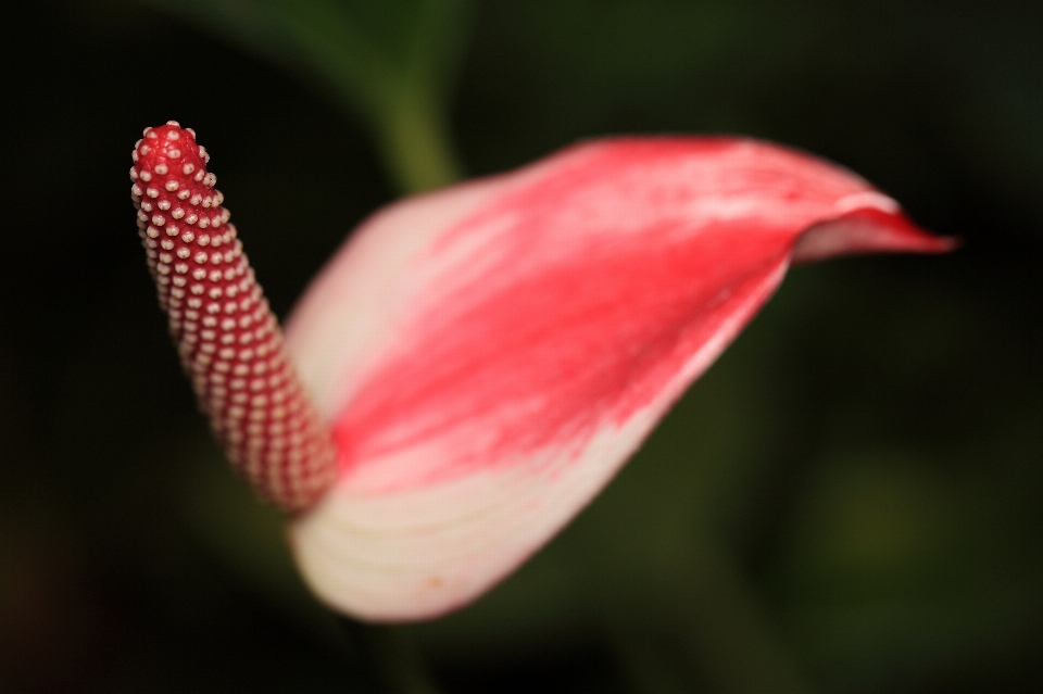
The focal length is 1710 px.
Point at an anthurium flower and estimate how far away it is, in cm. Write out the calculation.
Location: (482, 343)
Opposite edges: (215, 428), (893, 206)
Apparent span = sqrt((893 - 215)^2 + (428 - 206)^2) = 713 px
Real span ≈ 7.8 cm
Depth = focal length * real span / apparent span = 1710 * 7.8 / 713 = 18.7 cm
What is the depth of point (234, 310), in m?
0.18
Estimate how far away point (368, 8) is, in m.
0.28
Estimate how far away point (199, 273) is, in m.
0.18
